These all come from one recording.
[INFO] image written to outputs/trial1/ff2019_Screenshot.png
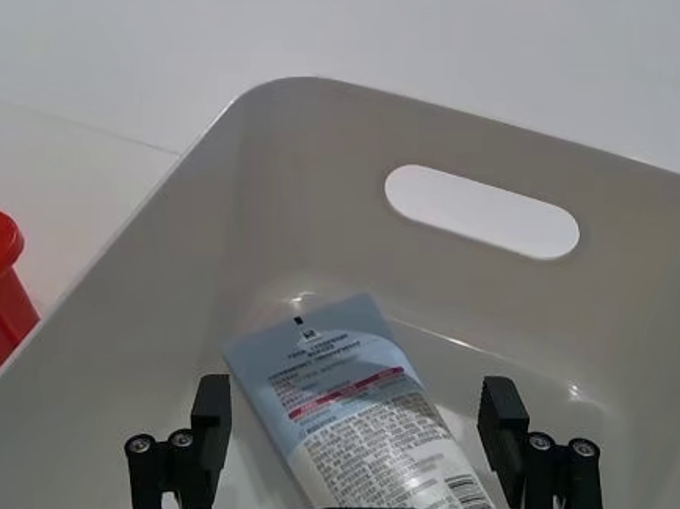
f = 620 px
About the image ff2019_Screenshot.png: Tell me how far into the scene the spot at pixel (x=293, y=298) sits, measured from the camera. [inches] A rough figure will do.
12 inches.
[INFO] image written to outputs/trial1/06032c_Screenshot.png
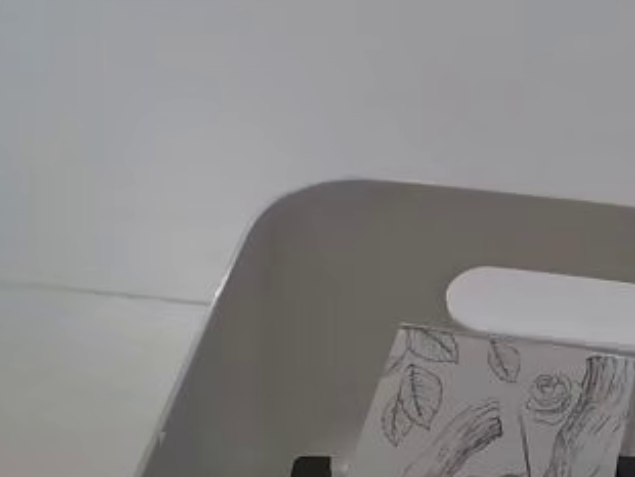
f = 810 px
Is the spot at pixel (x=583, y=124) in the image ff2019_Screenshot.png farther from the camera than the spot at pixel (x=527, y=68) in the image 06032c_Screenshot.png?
No.
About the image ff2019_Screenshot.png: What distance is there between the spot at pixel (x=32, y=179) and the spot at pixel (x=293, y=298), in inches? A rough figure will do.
8 inches.
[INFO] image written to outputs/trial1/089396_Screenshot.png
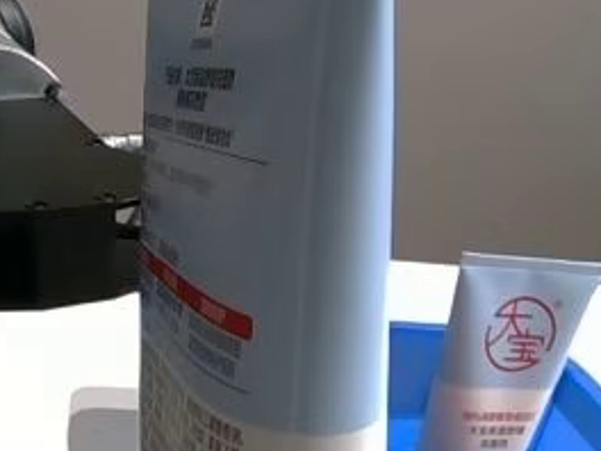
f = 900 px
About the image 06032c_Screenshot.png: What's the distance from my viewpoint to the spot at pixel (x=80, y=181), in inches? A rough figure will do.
19 inches.
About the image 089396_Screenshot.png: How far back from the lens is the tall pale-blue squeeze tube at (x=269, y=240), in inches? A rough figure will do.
5 inches.
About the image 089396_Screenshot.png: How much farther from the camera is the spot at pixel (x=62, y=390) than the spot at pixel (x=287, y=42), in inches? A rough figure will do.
16 inches.
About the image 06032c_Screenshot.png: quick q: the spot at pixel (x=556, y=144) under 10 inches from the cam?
No.
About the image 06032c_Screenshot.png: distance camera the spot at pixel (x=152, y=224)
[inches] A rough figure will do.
18 inches.
